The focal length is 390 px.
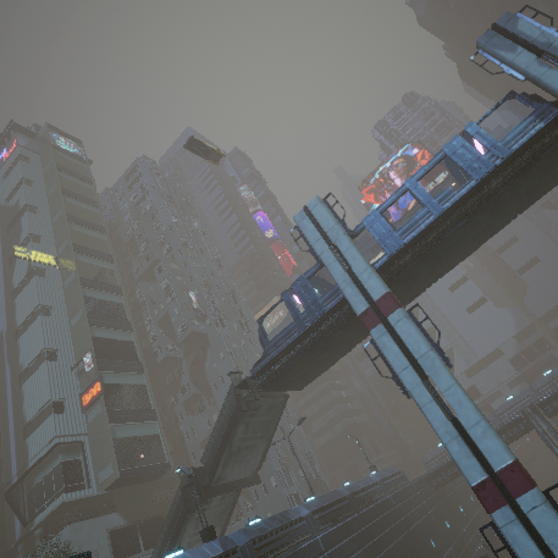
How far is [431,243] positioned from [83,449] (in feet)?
123

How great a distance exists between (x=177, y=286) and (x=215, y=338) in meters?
10.6

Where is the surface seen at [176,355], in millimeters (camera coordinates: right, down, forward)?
(-14900, 11477, 60539)

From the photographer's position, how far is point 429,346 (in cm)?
1779

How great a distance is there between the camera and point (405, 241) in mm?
20961

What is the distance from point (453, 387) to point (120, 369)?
38.0 m

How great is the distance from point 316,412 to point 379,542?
48.3 metres

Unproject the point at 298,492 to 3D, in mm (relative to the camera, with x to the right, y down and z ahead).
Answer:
(2613, 25683, 47332)

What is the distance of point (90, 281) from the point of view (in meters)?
51.2

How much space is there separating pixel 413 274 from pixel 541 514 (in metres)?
12.3

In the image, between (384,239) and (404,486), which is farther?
(404,486)

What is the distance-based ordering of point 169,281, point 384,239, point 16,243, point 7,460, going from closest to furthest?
point 384,239
point 7,460
point 16,243
point 169,281

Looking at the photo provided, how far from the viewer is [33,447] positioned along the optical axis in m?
40.0

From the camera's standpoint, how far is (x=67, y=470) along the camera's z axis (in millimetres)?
37676

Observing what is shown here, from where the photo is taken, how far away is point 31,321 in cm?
4771

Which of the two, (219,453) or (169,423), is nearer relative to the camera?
(219,453)

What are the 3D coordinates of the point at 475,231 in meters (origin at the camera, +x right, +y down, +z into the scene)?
(11.20, -2.69, 21.02)

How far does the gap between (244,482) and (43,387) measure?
25453 mm

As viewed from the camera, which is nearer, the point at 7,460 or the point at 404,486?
the point at 404,486

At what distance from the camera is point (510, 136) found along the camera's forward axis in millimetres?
18824

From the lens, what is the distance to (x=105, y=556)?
113 feet

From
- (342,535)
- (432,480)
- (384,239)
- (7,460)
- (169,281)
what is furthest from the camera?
(169,281)

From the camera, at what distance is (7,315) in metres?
51.0
